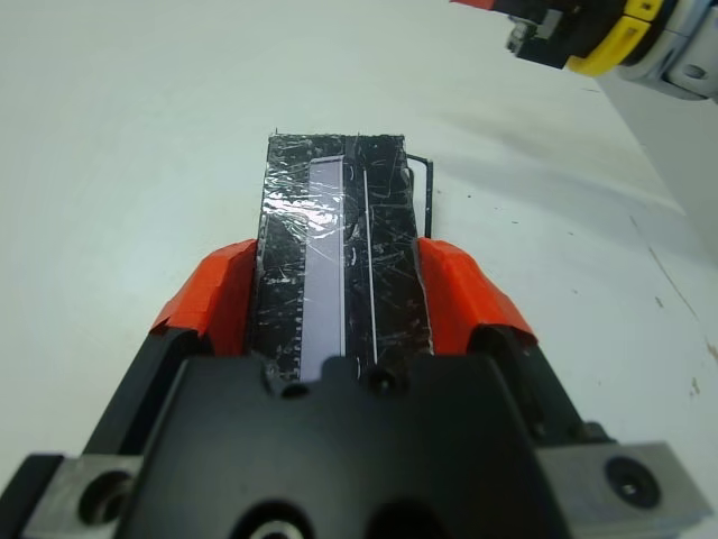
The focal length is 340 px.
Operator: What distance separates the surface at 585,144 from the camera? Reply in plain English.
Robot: From the viewpoint of this photo, the surface at 585,144 is 27.7cm away.
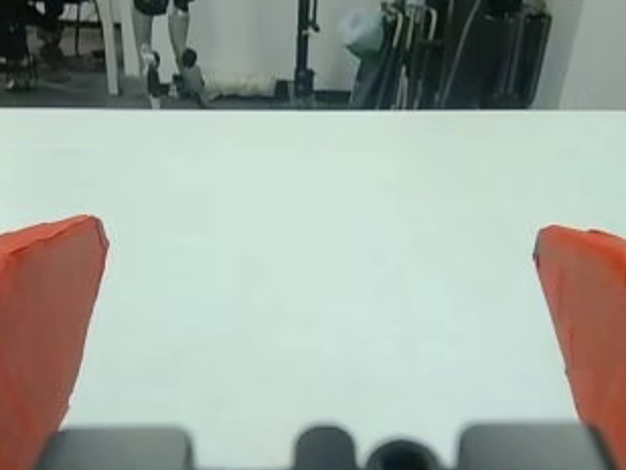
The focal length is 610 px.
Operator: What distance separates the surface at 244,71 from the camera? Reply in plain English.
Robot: From the viewpoint of this photo, the surface at 244,71 is 375.3cm away.
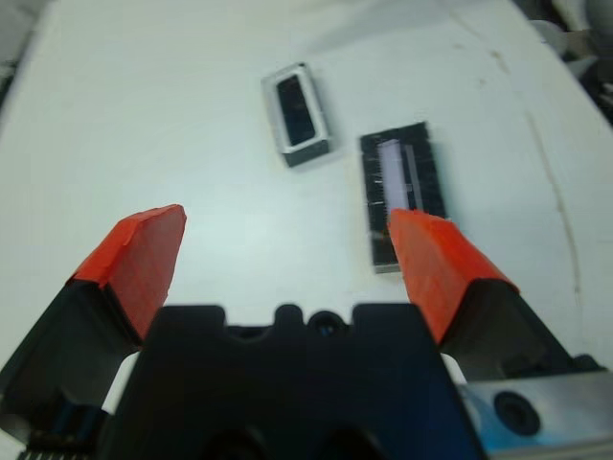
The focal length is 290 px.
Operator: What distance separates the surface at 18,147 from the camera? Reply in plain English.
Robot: From the viewpoint of this photo, the surface at 18,147 is 50.0cm away.
